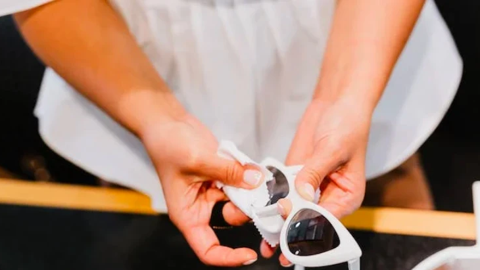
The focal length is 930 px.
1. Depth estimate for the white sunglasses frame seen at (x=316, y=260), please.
90.6 cm
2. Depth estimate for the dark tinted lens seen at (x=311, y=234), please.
92.0 cm
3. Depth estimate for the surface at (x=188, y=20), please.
111.6 cm
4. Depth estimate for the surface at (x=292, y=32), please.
112.5 cm
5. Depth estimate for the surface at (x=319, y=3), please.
111.5 cm
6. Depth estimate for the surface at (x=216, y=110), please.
114.6 cm
